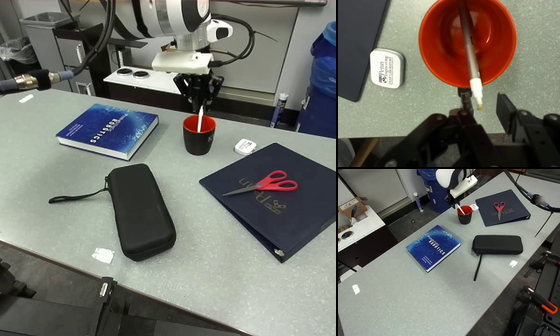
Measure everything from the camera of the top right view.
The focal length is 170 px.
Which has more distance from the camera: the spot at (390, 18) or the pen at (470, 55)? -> The spot at (390, 18).
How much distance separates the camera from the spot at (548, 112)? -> 26.9 cm.
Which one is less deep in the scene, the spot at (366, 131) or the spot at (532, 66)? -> The spot at (532, 66).
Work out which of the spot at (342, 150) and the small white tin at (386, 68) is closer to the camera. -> The small white tin at (386, 68).
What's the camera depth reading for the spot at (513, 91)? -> 26.1 cm.
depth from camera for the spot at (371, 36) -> 25.0 cm.
